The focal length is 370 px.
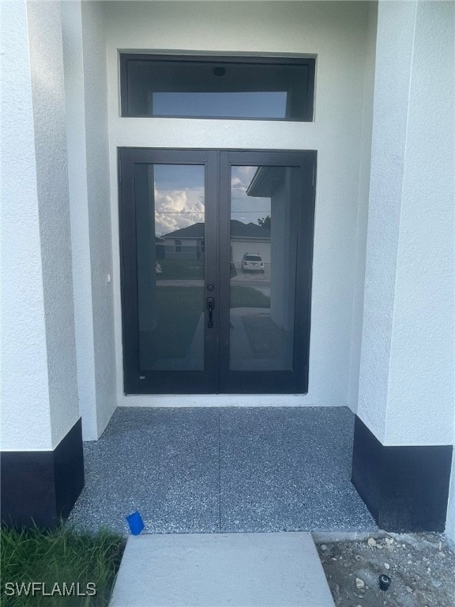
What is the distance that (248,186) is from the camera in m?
3.62

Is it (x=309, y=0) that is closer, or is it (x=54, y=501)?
(x=54, y=501)

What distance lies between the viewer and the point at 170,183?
11.8 ft

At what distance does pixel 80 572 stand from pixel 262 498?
1159mm

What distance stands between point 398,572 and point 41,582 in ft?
6.10

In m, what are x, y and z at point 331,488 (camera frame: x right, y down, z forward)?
(0.73, 1.30, 2.60)

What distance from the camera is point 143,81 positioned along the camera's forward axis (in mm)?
3514

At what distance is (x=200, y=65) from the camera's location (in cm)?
353

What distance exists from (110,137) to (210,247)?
140cm

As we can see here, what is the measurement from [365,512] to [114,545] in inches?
61.1

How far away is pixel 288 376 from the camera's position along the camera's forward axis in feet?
12.7

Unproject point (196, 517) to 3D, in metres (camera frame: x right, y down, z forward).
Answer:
(-0.20, 1.34, 2.31)

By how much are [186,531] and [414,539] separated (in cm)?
138

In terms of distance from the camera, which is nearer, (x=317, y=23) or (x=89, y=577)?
(x=89, y=577)

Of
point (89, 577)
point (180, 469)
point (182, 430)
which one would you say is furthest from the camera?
point (182, 430)

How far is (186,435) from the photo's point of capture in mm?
3277

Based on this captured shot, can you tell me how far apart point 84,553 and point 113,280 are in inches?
91.5

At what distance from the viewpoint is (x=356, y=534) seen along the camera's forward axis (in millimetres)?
2234

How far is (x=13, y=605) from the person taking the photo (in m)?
1.68

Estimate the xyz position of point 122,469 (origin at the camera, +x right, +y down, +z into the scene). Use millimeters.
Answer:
(-797, 1257, 2789)

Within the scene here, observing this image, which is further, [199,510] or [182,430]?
[182,430]

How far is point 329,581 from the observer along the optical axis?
6.48 ft

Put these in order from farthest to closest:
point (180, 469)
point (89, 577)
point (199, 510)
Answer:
point (180, 469)
point (199, 510)
point (89, 577)
